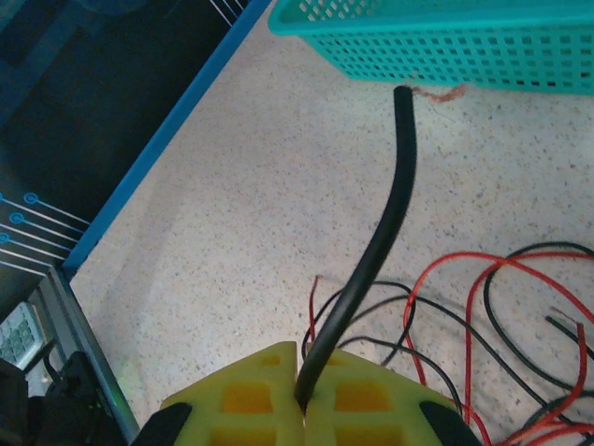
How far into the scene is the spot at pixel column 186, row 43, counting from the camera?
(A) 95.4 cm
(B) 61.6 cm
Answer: B
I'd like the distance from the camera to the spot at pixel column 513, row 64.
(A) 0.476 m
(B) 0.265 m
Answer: B
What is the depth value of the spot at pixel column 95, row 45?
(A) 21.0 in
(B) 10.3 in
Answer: A
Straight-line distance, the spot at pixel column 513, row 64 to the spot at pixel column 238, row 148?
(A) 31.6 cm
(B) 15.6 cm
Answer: A
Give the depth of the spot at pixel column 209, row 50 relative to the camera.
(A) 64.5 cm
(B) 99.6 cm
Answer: A
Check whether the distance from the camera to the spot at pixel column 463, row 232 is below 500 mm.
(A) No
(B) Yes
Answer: B
